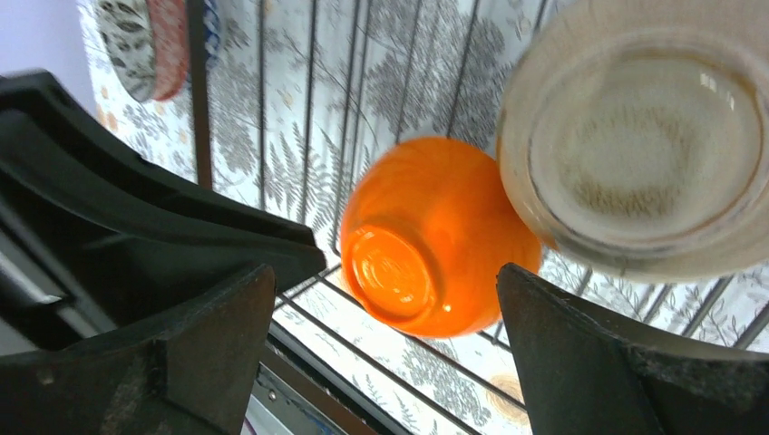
The distance from the fingertips to the red-patterned bowl seen at (177, 52) is 23.0 cm.
To center on the orange bowl seen at (433, 228), the arm must translate right.
Only counting the approach direction, the orange bowl seen at (433, 228) is forward of the fingertip plane by 2.7 cm.
